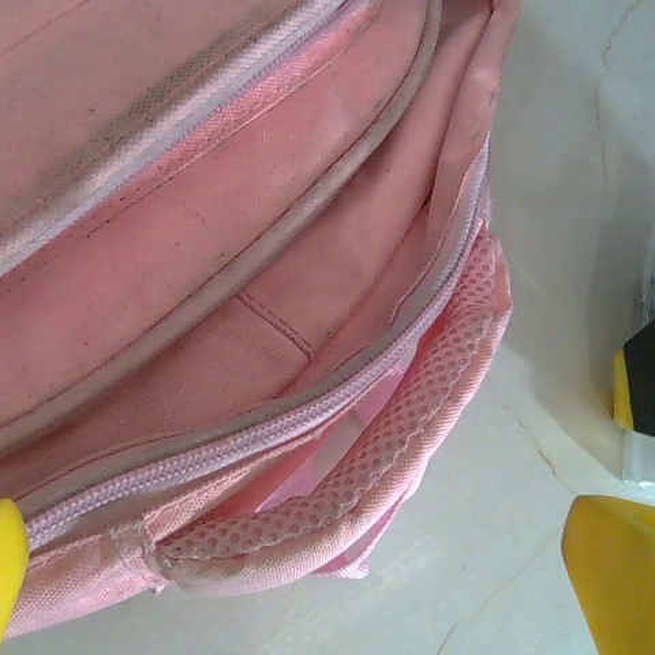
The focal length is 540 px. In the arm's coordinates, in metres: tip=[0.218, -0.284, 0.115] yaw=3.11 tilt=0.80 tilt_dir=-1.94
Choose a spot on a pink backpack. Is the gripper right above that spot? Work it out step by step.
Pink backpack: at (179, 300)
Where the gripper would land: (246, 512)
Error right in the image ≈ -0.019 m
Error up in the image ≈ 0.048 m
Image right, in the arm's axes = (cos(yaw), sin(yaw)) = (cos(3.11), sin(3.11)) = (-1.000, 0.032)
Image up, in the arm's axes = (-sin(yaw), cos(yaw)) = (-0.032, -1.000)
Move = error right * image right + error up * image up = -0.019 * (-1.000, 0.032) + 0.048 * (-0.032, -1.000) = (0.017, -0.049) m
New position = tip + move = (0.218, -0.284) + (0.017, -0.049) = (0.235, -0.333) m
Length of the move = sqrt(0.017^2 + (-0.049)^2) = 0.052 m
Lined up (within 0.02 m)? 0.052 >= 0.02, so no
